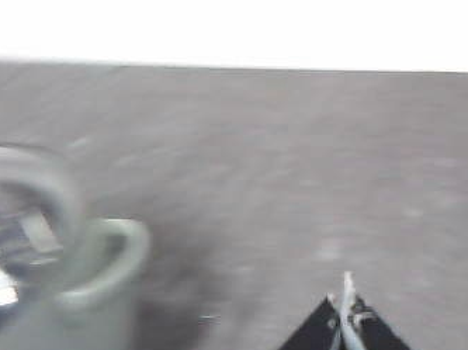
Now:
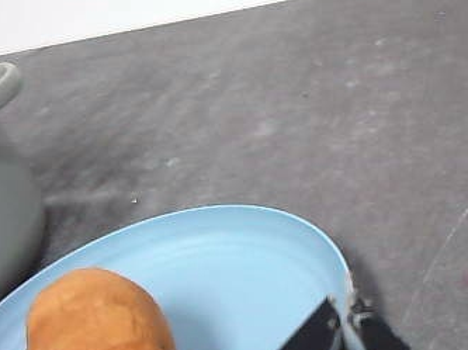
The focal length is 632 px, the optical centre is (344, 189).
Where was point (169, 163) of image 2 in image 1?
[239, 272]
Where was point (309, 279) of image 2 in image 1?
out of view
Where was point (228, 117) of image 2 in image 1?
[297, 225]
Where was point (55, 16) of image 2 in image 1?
[137, 40]
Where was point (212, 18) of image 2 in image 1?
[286, 76]
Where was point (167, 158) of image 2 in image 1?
[238, 264]
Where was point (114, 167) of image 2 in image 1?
[191, 262]
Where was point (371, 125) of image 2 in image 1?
[429, 278]
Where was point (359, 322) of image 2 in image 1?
on the gripper
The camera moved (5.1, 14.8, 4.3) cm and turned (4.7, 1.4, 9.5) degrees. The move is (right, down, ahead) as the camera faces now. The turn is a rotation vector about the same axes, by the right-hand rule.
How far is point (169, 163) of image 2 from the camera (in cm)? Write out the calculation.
In image 1: (239, 272)
Lens distortion: small
With the camera's turn undone = (239, 272) rotated by (-4.7, -1.4, -9.5) degrees = (241, 344)
Shift in y = 344 - 163 = 181 px
Pixels from centre = 344 - 189 = 155 px
Depth = (focal length * move down - pixels from centre * move ahead) / shift = (632 * 14.8 - 155 * 4.3) / 181 = (9353.6 - 666.5) / 181 = 8687.1 / 181 = 48.0 cm
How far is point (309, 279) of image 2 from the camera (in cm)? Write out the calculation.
In image 1: out of view, so can't triangulate
Estimated depth: about 32.1 cm
